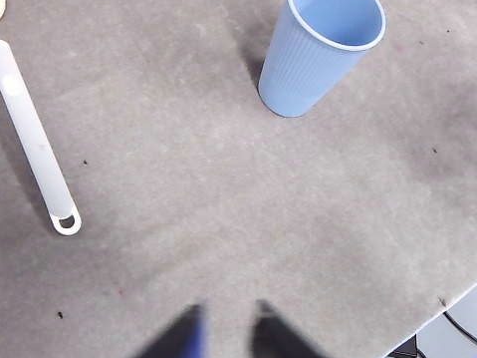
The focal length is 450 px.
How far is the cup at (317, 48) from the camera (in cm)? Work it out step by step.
Physical span: about 7.1 cm
Edge pixels: (273, 34), (357, 61)
Span in pixels = sqrt((357 - 273)^2 + (61 - 34)^2) = 88 px
Depth = focal length * physical span / span in pixels = 450 * 7.1 / 88 = 36.3 cm
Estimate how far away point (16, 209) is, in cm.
33.2
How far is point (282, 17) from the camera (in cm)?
35.4
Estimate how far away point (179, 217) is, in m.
0.36
